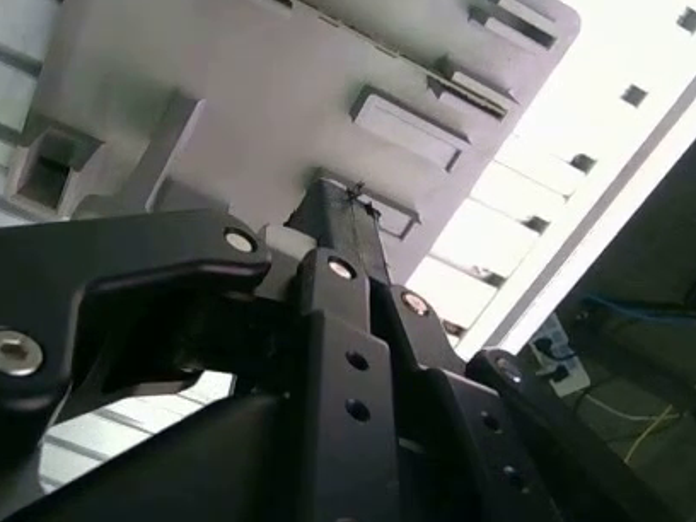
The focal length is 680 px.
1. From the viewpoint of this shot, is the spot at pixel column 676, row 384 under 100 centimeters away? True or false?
False.
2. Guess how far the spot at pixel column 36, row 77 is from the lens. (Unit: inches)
Roughly 12.5 inches from the viewpoint.
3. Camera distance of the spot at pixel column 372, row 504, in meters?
0.071 meters, roughly.
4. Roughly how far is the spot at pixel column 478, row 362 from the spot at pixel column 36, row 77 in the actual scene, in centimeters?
28.6 centimeters
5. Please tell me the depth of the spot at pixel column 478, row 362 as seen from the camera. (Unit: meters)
Approximately 0.120 meters.
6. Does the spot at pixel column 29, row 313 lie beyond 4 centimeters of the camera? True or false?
True.
